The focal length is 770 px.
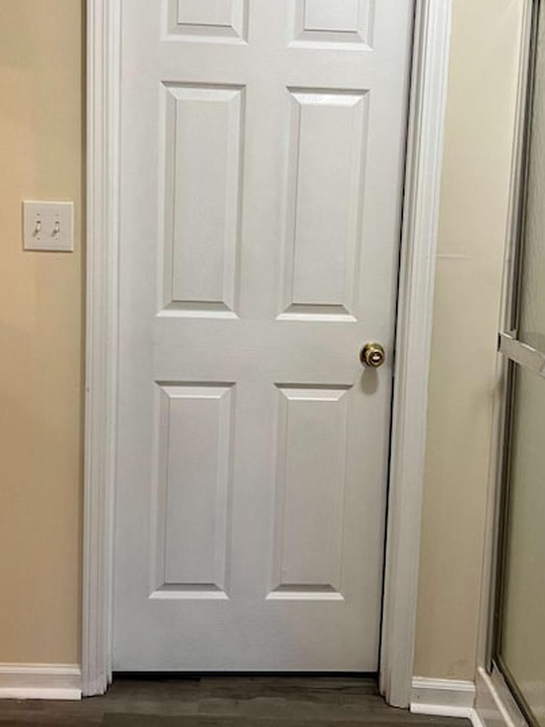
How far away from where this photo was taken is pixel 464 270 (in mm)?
2004

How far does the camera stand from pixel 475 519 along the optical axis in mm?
2121

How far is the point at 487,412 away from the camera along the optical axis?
2.07 meters

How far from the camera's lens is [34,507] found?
206 cm

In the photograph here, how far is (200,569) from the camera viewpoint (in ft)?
7.19

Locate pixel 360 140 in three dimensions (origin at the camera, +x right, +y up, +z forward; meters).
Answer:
(0.23, 0.59, 2.00)

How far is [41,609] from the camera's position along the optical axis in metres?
2.11

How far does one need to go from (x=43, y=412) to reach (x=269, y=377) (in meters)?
0.60

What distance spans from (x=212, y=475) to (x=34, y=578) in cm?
55

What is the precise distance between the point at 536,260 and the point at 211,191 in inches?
32.6

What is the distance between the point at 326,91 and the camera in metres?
1.97

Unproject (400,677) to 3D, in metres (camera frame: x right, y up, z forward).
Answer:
(0.34, -0.84, 2.17)

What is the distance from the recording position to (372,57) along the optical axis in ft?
6.43

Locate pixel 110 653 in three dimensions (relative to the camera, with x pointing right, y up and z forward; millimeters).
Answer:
(-453, -802, 2204)

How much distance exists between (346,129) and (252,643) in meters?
1.44

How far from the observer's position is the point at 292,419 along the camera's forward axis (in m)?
2.13

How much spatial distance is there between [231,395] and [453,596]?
80 cm

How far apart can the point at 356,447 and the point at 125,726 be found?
3.06ft
